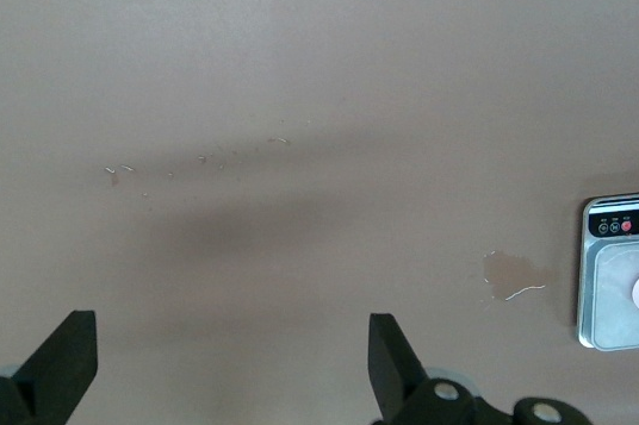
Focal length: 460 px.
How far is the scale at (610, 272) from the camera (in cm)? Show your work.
Actual span ≈ 19.9 cm
Edges: (609, 197), (609, 350)
Span in pixels = 350 - 197 = 153 px
Distance = focal length × actual span / span in pixels = 460 × 19.9 / 153 = 59.8 cm
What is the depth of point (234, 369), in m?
0.596
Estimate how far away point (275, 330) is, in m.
0.589
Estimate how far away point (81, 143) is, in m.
0.530
